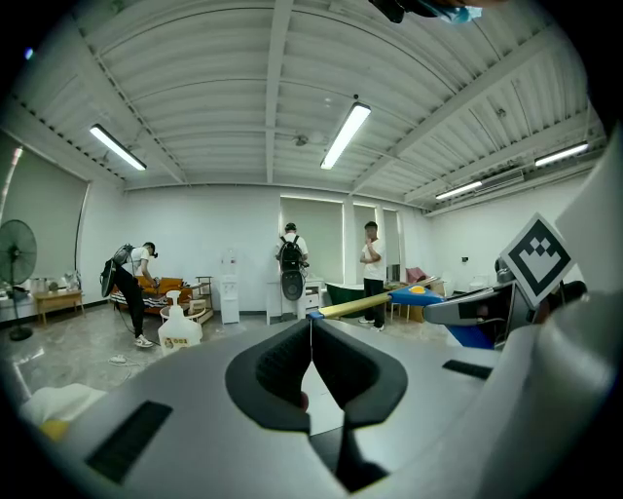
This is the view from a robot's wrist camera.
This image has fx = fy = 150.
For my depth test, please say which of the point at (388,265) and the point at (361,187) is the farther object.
That's the point at (388,265).
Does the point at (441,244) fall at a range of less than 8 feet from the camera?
Nope.
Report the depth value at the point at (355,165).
I'd say 9.3 feet.
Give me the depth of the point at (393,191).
Its depth is about 12.7 feet.
